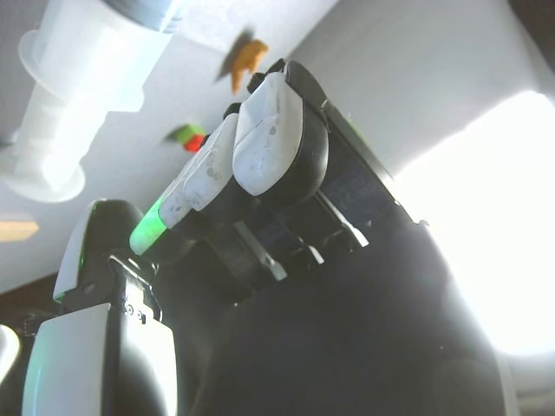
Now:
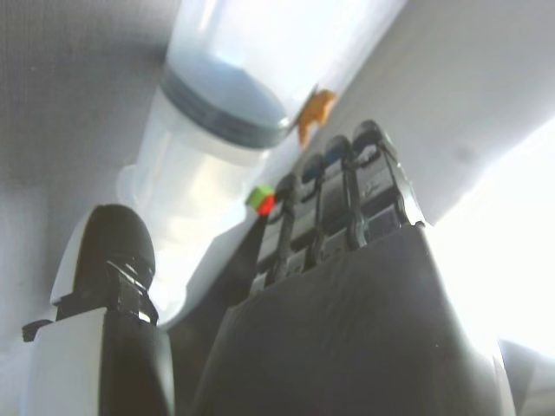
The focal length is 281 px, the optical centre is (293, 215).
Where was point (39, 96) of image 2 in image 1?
out of view
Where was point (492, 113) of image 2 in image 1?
[416, 116]
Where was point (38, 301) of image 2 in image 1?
out of view
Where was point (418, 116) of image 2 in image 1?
[356, 106]
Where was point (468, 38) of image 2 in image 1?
[407, 43]
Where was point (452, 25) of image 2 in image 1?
[395, 28]
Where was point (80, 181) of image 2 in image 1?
out of view
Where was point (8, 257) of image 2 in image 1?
out of view
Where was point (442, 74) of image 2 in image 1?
[381, 71]
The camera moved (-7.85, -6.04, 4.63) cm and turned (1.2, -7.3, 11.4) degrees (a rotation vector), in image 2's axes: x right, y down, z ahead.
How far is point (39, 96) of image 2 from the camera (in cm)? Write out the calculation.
Match in image 1: out of view, so can't triangulate
Depth ≈ 11.2 cm
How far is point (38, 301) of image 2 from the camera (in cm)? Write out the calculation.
Match in image 1: out of view, so can't triangulate
Depth ≈ 21.0 cm
